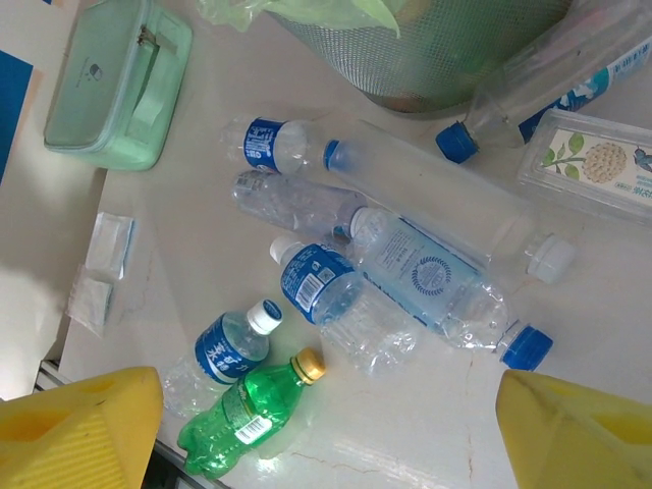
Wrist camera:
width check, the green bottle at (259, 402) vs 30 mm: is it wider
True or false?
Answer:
true
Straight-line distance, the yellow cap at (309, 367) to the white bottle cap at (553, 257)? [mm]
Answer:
Estimated: 221 mm.
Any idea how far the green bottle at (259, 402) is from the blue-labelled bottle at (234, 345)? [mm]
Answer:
Around 58 mm.
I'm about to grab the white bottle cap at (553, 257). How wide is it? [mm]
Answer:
That'd be about 21 mm.
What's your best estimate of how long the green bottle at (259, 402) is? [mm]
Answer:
About 162 mm.
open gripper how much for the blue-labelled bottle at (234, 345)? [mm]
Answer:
Roughly 57 mm.
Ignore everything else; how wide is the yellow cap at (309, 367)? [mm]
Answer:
Just about 27 mm.
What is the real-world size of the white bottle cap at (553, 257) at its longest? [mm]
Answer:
My estimate is 30 mm.
